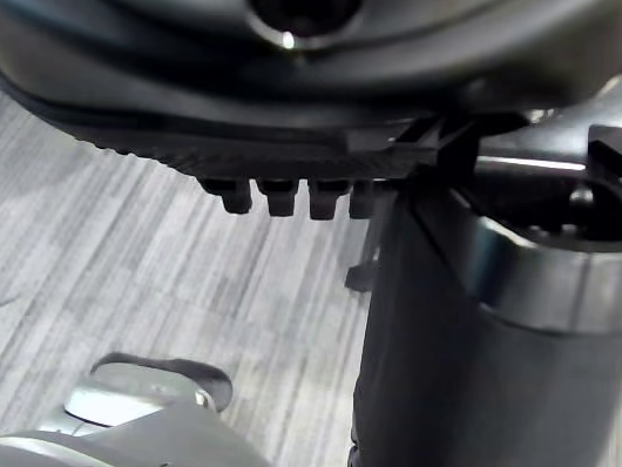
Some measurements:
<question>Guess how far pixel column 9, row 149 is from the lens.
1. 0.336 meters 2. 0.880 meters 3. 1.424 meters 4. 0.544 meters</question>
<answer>4</answer>
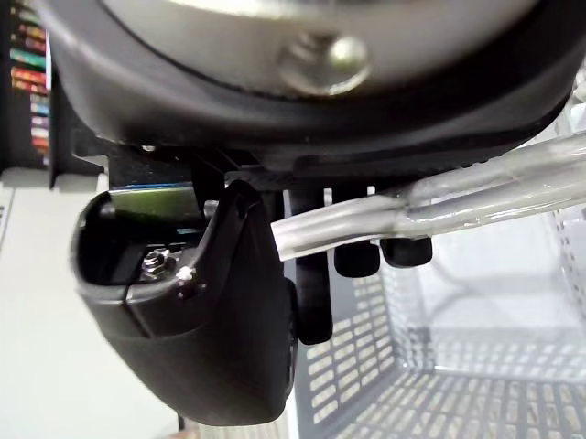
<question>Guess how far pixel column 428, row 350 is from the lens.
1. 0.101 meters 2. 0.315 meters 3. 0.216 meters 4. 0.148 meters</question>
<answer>2</answer>
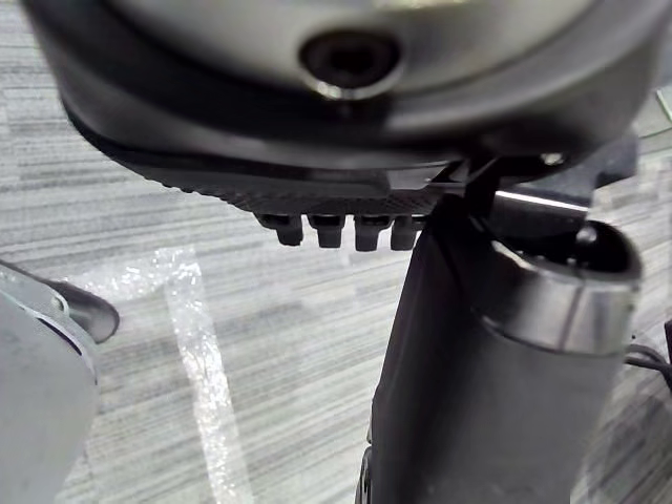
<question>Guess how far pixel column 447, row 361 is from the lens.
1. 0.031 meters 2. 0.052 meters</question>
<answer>2</answer>
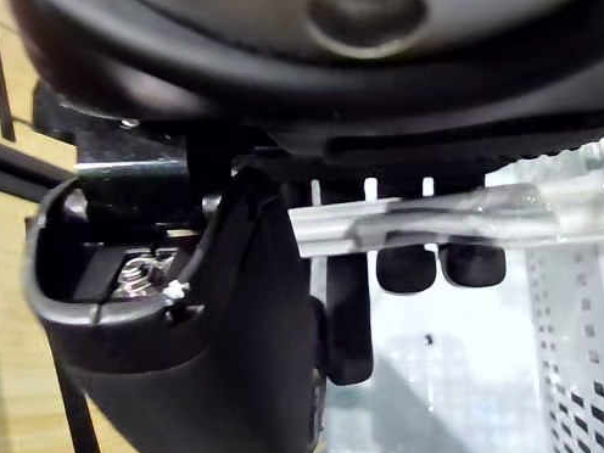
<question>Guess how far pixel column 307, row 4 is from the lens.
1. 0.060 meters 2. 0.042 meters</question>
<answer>2</answer>
